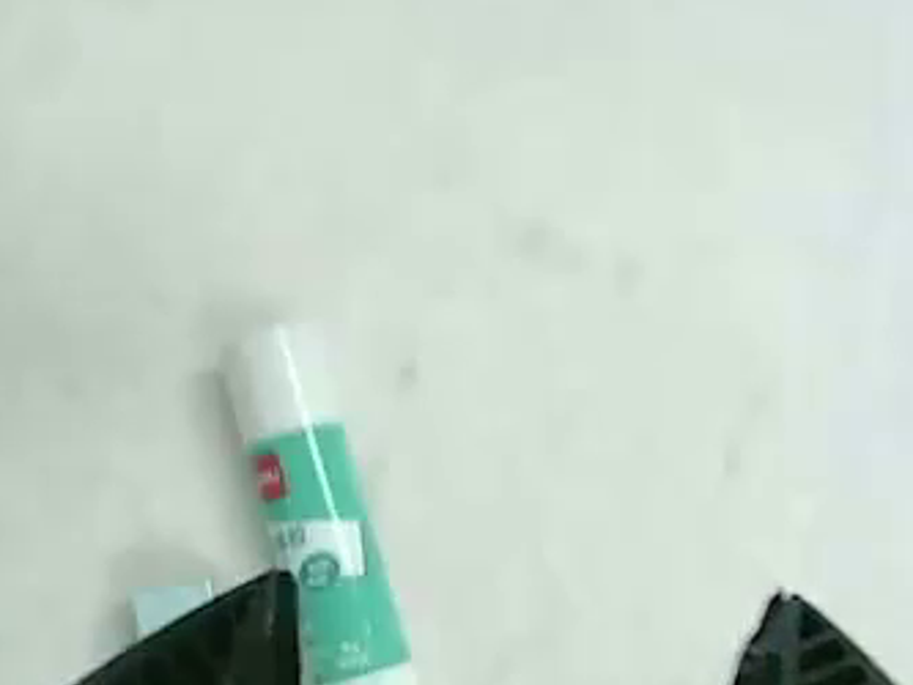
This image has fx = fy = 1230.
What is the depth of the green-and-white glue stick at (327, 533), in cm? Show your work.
Real size ≈ 2.1 cm
Edges: (275, 549), (368, 522)
Size in the image = √((368 - 275)² + (549 - 522)²) = 97 px
Depth = focal length × real size / size in the image = 1230 × 2.1 / 97 = 26.6 cm
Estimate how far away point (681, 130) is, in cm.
30.6
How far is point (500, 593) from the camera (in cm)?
28.4
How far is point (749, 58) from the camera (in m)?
0.31
